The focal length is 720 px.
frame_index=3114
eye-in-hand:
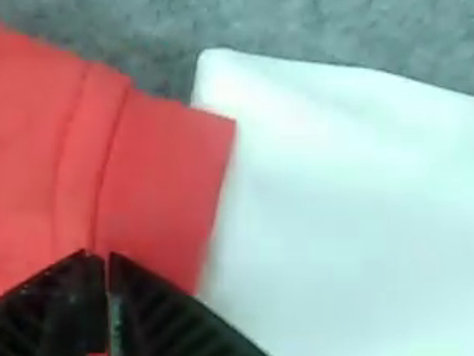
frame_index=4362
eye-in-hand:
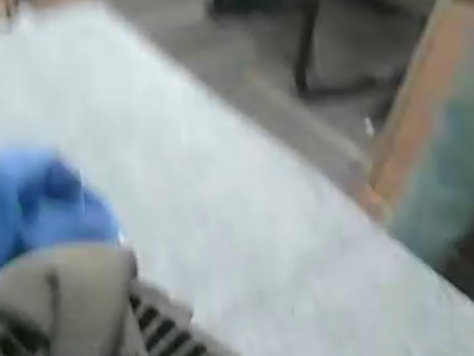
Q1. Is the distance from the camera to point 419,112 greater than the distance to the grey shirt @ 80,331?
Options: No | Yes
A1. Yes

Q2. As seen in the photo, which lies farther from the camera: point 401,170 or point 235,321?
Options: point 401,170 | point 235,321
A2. point 401,170

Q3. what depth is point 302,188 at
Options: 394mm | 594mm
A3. 594mm

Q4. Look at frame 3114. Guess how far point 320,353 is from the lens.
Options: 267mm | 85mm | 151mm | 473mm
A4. 151mm

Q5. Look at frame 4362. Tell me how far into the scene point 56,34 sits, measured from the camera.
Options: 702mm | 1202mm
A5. 702mm

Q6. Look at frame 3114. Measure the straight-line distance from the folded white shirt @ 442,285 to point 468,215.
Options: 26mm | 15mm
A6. 15mm

